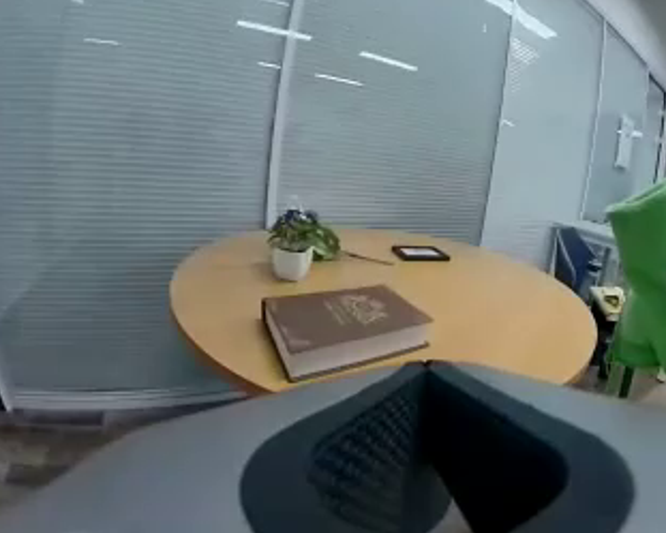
The surface at x=634, y=78 has a depth from the camera of 5.8 ft.
Measured from the camera, the surface at x=405, y=225 is 4.6 ft away.
Straight-line distance, the surface at x=634, y=78 to the surface at x=405, y=225: 9.2 ft.
The distance between the lens and the surface at x=523, y=219 is 5.5 ft.
From the surface at x=356, y=148 to the surface at x=523, y=219 it is 3.8 ft.
The surface at x=639, y=97 and the surface at x=382, y=52 are 9.3 ft apart.
